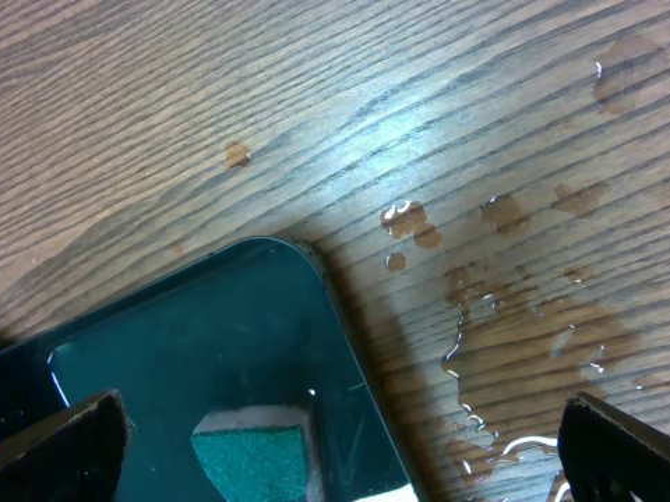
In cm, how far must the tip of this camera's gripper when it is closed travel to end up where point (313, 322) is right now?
12.1

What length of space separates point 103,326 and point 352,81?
7.00 inches

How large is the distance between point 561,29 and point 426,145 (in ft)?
0.225

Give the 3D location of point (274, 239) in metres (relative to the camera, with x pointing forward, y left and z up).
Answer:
(0.202, 0.027, 0.005)

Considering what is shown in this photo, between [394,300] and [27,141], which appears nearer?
[394,300]

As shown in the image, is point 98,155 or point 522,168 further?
point 98,155

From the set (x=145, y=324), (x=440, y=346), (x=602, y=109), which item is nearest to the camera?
(x=602, y=109)

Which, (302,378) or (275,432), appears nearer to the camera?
(275,432)

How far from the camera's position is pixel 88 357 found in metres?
0.244

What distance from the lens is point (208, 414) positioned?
0.232 m

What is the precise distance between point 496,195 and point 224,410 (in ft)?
0.551

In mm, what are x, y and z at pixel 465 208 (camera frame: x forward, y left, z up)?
(195, -57, 18)

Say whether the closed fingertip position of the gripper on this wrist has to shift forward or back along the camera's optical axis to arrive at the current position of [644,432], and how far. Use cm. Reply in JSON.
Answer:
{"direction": "back", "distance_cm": 2.2}

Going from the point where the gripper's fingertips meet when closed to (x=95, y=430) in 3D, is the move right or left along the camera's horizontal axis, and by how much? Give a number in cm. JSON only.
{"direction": "left", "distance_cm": 4.6}

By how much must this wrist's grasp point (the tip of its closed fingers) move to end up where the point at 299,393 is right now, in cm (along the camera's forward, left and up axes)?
(12.8, 1.8, -3.6)

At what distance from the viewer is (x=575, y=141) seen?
0.182 metres

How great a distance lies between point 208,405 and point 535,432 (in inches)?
6.28

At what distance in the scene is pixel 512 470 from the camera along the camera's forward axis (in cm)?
20.9

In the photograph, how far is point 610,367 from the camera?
19.3cm

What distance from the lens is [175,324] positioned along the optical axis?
0.757ft

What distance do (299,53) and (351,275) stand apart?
10.2 cm

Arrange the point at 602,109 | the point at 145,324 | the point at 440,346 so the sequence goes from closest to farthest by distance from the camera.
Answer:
the point at 602,109
the point at 440,346
the point at 145,324

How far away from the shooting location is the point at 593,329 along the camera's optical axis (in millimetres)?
192

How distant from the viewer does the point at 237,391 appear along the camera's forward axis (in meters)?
0.229

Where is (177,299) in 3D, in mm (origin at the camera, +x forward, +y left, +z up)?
(228, 79, -24)

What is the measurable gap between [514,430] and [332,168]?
146 mm

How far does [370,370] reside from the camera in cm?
21.4
